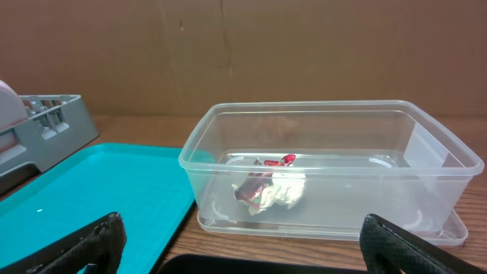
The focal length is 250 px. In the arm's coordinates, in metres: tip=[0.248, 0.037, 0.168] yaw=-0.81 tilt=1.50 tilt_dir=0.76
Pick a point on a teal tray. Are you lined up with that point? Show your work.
Teal tray: pixel (125, 179)
Going straight down, the gripper lands: below the image
Gap right in the image ≈ -0.220 m
Gap up in the image ≈ 0.279 m
Image right, in the arm's axes = (cos(yaw), sin(yaw)) = (cos(-0.81), sin(-0.81)) = (0.689, -0.724)
Image up, in the arm's axes = (-sin(yaw), cos(yaw)) = (0.724, 0.689)
Move = gap right · image right + gap up · image up = -0.220 · (0.689, -0.724) + 0.279 · (0.724, 0.689) = (0.050, 0.352) m
Target = tip + move = (0.248, 0.037) + (0.050, 0.352) = (0.298, 0.389) m
Distance to move = √(0.050² + 0.352²) = 0.356 m
Lined up (within 0.02 m)? 0.356 ≥ 0.02, so no
